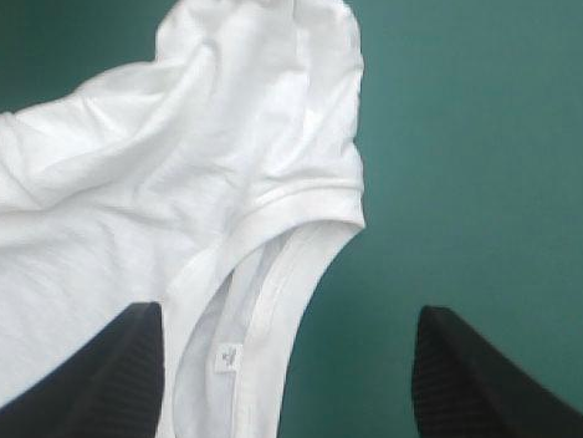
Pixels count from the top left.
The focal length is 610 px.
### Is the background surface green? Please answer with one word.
Yes

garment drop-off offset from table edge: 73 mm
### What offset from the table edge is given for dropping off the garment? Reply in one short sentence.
The given drop-off offset is 73 mm.

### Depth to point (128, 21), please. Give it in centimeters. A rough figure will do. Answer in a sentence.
I'd estimate 37 cm.

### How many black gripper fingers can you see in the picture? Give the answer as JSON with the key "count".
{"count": 2}

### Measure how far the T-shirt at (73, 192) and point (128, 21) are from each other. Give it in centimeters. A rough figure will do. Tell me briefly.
About 11 cm, straight-line.

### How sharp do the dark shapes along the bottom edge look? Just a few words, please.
Blurry and out of focus

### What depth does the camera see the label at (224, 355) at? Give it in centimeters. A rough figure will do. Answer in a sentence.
The depth is 34 cm.

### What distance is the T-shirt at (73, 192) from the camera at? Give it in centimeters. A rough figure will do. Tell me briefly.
Approximately 35 cm.

